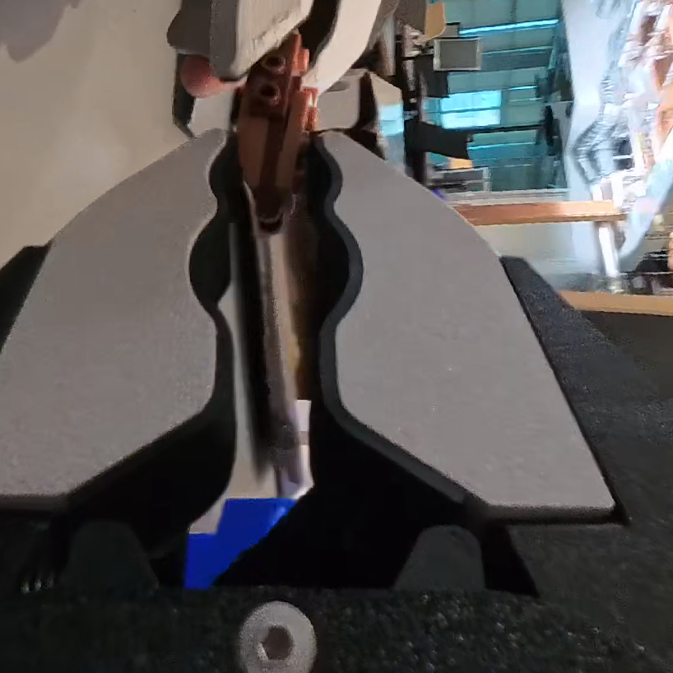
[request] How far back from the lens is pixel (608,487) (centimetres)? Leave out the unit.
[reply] 7.4
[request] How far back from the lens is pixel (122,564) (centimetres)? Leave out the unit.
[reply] 6.2
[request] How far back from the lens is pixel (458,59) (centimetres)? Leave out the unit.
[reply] 438.3
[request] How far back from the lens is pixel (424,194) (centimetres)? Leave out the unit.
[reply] 10.8
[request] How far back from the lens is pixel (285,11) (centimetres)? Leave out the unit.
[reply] 12.3
